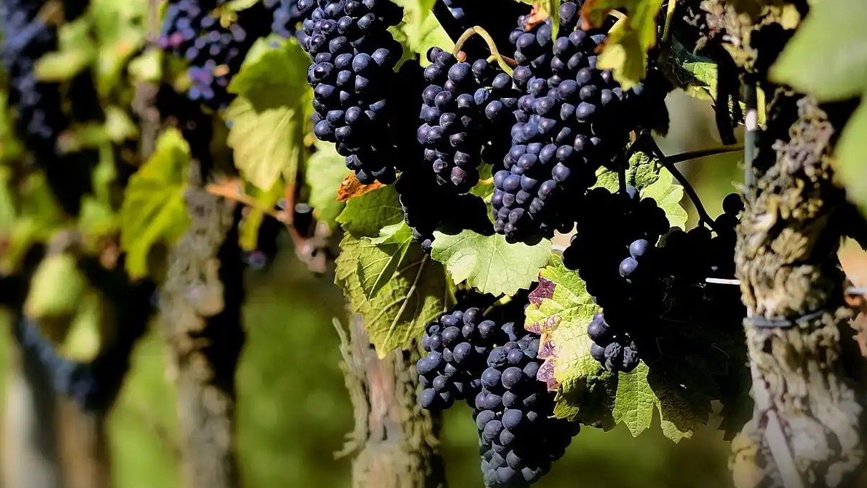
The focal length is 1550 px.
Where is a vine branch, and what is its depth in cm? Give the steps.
Pixel: (680, 181)
Edge pixels: (647, 137), (713, 225)
Size in the image = sqrt((713 - 647)**2 + (225 - 137)**2) = 110 px
Actual size ~ 6.2 cm
Distance = focal length * actual size / size in the image = 1550 * 6.2 / 110 = 87.4 cm
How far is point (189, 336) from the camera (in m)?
1.370
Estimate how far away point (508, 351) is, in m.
0.939
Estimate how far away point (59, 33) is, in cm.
151.8
